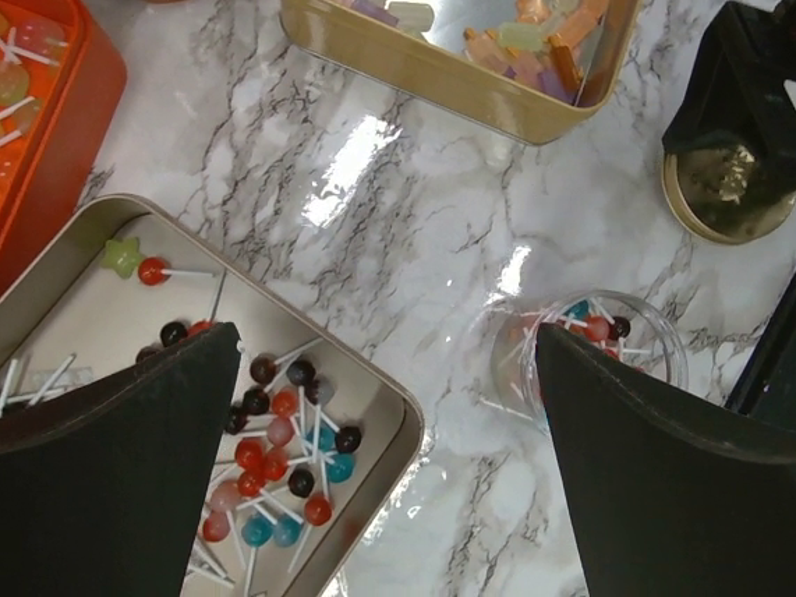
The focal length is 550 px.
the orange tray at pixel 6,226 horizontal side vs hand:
left
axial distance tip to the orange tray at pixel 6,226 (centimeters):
8.0
